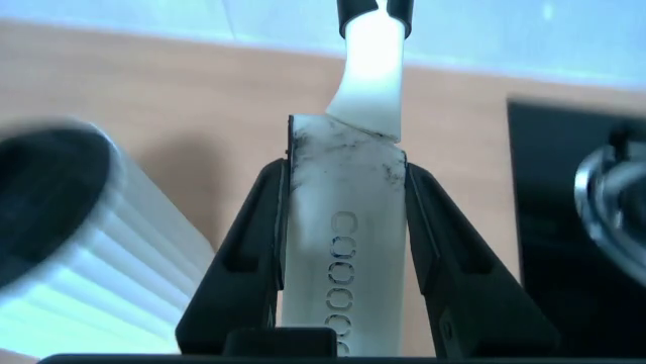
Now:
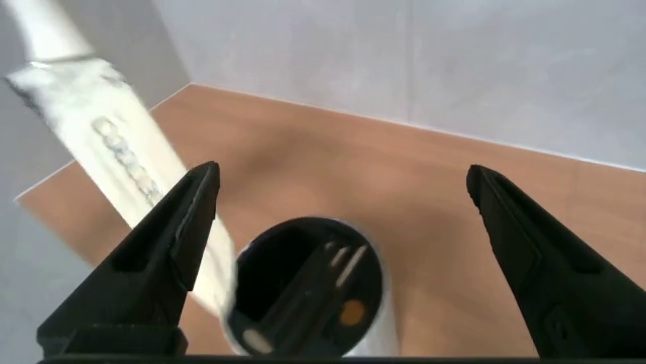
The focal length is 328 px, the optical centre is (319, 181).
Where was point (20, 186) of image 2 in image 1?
out of view
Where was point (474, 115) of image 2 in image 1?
[292, 30]
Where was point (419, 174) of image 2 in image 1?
[245, 99]
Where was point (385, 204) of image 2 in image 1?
[208, 135]
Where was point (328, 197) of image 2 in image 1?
[144, 137]
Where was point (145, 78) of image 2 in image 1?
out of view
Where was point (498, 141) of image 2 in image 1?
[319, 56]
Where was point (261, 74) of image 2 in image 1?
out of view
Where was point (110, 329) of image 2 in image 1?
on the gripper
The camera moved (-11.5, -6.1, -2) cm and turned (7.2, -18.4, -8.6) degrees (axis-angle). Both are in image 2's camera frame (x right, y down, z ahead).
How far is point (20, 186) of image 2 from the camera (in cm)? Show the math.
Match in image 1: out of view, so can't triangulate
Depth: about 85.2 cm
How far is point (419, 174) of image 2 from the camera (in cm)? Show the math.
Match in image 1: (245, 99)
Lens distortion: small
Corrected for the turn = (245, 99) rotated by (-7.2, 18.4, 8.6) degrees = (361, 141)
Shift in x = 361 - 419 = -58 px
Pixels from centre = 361 - 319 = 42 px
Depth = (focal length * move right - pixels from centre * move ahead) / shift = (328 * (-11.5) - 42 * (-2)) / (-58) = (-3772 - (-84)) / (-58) = -3688 / (-58) = 63.6 cm
